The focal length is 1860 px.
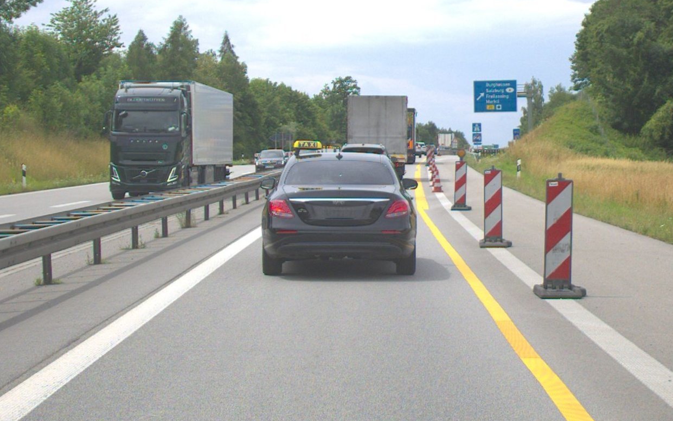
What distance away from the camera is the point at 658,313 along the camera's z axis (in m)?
17.2

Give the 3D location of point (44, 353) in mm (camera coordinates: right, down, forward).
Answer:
(-2203, 1067, 14055)

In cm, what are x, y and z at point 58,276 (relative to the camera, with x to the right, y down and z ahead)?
(-337, 80, 2263)

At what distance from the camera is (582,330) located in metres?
15.4

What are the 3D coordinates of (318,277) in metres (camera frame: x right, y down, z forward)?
(-0.21, 0.78, 21.85)

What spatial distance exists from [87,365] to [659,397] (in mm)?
4087

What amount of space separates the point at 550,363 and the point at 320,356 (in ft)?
5.57

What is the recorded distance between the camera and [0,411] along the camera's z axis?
10.8 meters

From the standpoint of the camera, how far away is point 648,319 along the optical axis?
1666 cm

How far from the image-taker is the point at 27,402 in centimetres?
1111

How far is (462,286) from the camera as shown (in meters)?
20.3

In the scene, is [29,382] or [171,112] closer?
[29,382]

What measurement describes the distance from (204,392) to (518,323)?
5.23 m

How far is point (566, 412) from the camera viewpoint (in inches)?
426

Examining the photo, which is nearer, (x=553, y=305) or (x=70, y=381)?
(x=70, y=381)

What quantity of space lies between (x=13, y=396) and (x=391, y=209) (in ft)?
31.2

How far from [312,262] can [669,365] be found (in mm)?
8254

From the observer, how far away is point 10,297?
819 inches

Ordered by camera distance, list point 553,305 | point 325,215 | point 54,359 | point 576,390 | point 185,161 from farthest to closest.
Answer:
1. point 185,161
2. point 325,215
3. point 553,305
4. point 54,359
5. point 576,390

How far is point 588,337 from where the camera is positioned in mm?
14958

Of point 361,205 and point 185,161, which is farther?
point 185,161

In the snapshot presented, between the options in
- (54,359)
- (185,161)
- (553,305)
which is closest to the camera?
(54,359)

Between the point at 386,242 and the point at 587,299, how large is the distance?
267cm
